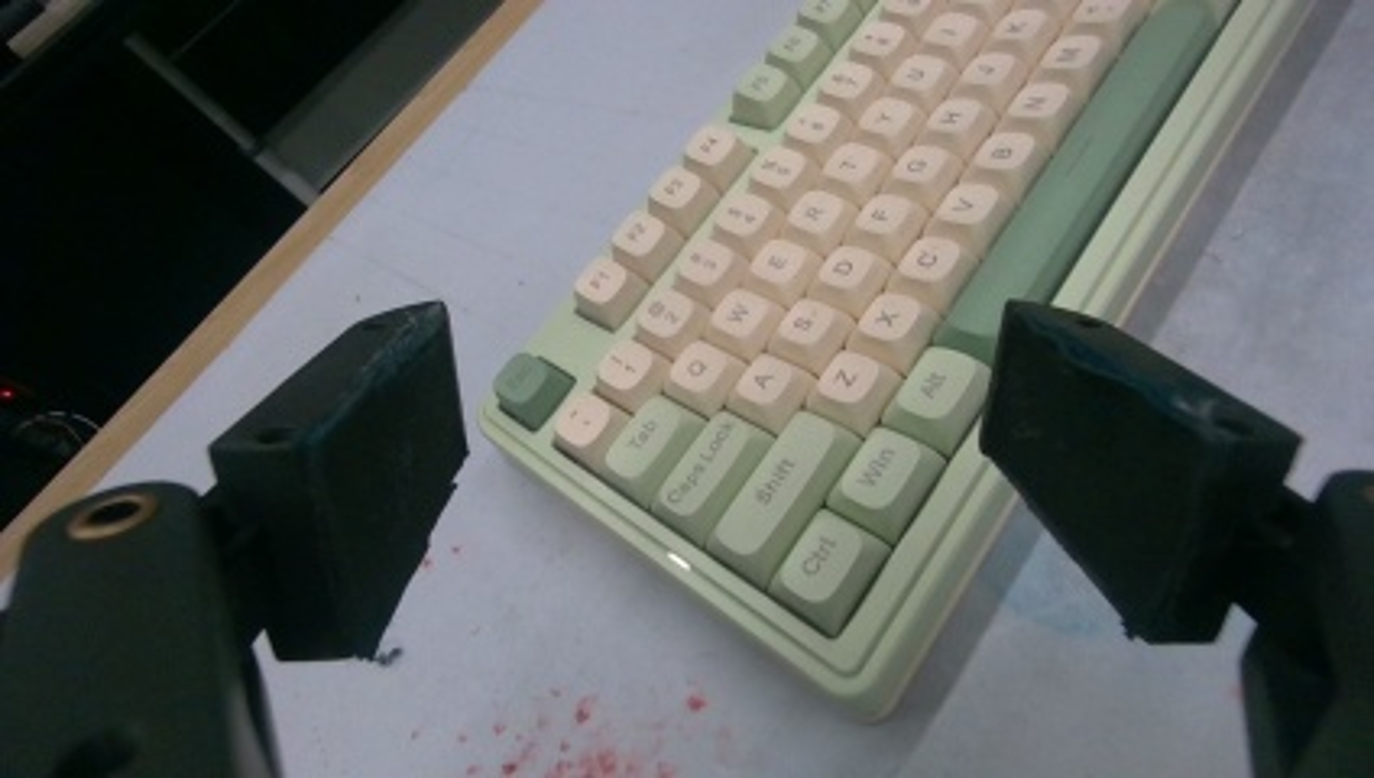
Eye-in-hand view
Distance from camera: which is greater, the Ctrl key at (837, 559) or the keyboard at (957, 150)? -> Farther: the keyboard
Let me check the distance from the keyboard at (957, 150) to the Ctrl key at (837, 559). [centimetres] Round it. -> Estimated: 12 centimetres.
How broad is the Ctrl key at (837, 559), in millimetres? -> 17 millimetres, roughly.
